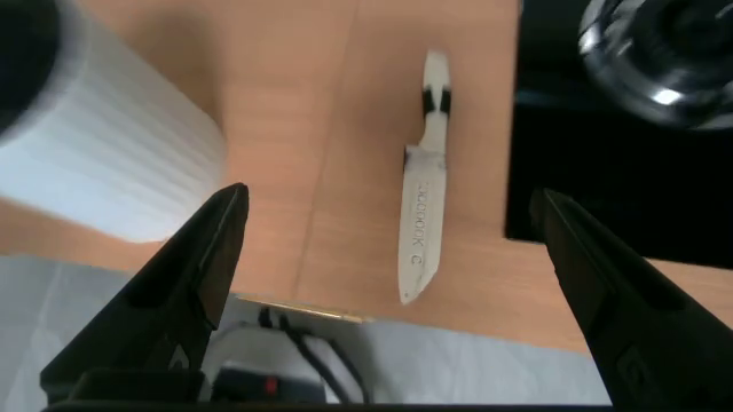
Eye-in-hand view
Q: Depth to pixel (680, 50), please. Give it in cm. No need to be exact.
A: 37 cm or so.
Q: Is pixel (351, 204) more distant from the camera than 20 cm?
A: yes
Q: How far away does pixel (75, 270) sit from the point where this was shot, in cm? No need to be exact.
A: Approximately 129 cm.
